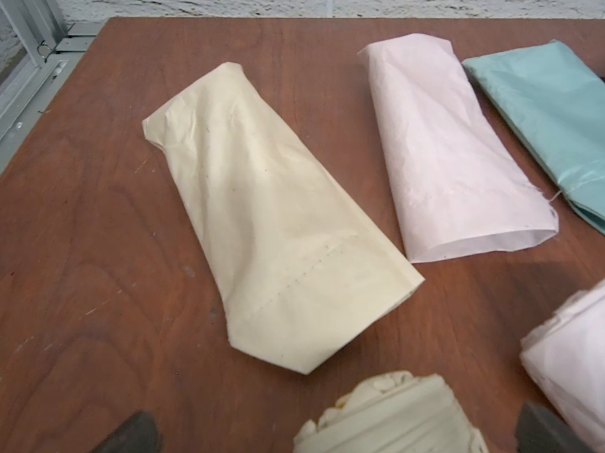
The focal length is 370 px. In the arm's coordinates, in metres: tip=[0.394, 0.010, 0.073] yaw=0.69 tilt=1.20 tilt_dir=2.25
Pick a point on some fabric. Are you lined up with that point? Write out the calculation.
Fabric: at (311, 273)
Where the gripper would land if lowered straight down: (340, 441)
Gap right in the picture: about -0.013 m
Gap up in the picture: about 0.066 m
Picture right, in the arm's axes = (cos(yaw), sin(yaw)) = (cos(0.69), sin(0.69)) = (0.771, 0.637)
Picture up, in the arm's axes = (-sin(yaw), cos(yaw)) = (-0.637, 0.771)
Move = gap right * picture right + gap up * picture up = -0.013 * (0.771, 0.637) + 0.066 * (-0.637, 0.771) = (-0.052, 0.043) m
New position = tip + move = (0.394, 0.010) + (-0.052, 0.043) = (0.342, 0.053) m
Length of the move = sqrt((-0.052)^2 + 0.043^2) = 0.067 m
Lined up (within 0.02 m)? 0.067 >= 0.02, so no
